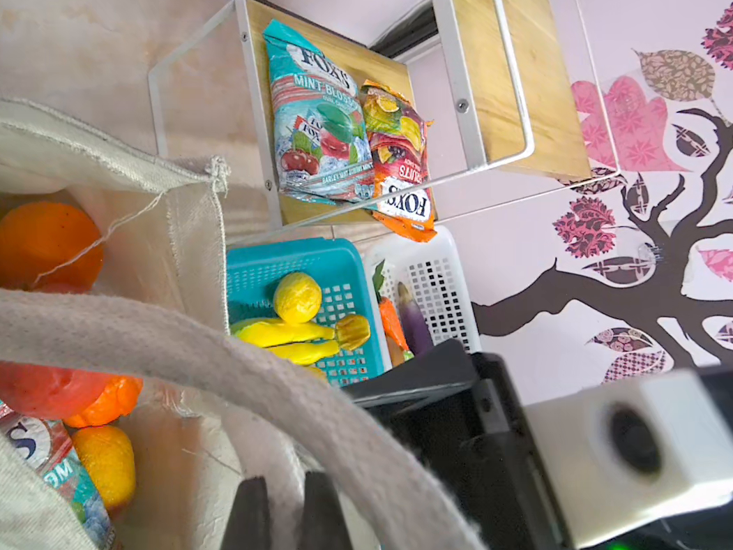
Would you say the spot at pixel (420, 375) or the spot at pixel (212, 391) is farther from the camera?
spot at pixel (420, 375)
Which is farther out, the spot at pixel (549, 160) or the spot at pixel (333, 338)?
spot at pixel (333, 338)
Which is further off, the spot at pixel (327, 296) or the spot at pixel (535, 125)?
spot at pixel (327, 296)
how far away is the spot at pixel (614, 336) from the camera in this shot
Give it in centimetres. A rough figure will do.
78
